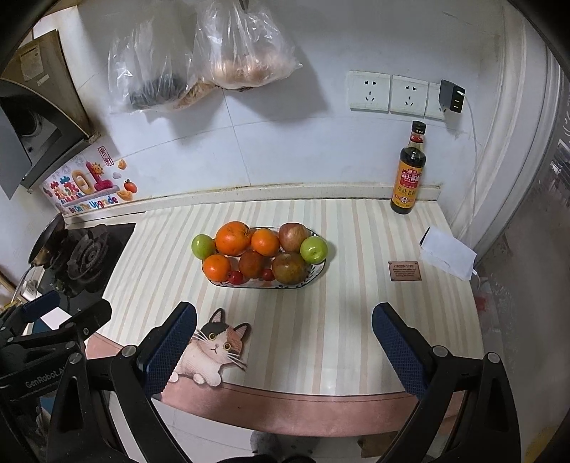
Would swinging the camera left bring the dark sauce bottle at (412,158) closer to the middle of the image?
no
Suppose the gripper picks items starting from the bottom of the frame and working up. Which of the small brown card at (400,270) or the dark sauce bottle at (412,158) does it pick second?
the dark sauce bottle
